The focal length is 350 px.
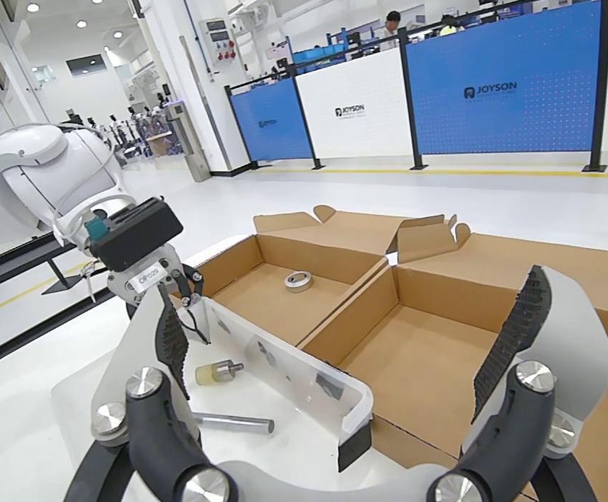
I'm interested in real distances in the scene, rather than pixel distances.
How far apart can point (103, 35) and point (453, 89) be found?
5304mm

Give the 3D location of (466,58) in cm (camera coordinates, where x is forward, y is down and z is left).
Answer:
(239.5, -142.2, -116.7)

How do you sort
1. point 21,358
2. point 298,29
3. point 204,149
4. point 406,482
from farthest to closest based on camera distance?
point 298,29, point 204,149, point 21,358, point 406,482

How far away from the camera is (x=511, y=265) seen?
43.4cm

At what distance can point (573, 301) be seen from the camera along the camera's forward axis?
79 millimetres

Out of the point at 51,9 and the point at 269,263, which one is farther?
the point at 51,9

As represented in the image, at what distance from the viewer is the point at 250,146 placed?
4.489 metres

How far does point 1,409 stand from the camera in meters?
0.556

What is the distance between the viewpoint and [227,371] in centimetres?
46.0

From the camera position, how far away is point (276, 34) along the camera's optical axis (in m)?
5.857

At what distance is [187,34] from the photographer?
150.66 inches

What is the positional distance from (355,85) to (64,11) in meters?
4.553

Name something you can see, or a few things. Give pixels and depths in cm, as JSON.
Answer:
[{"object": "metal pin", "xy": [213, 373], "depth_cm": 46.3}]

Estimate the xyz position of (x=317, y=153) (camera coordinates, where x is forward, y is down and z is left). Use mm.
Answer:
(3880, -1081, -120)

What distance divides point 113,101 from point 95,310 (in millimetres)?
5736

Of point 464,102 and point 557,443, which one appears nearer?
point 557,443

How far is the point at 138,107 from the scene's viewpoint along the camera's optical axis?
5294 millimetres

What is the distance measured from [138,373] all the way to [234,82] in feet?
15.486
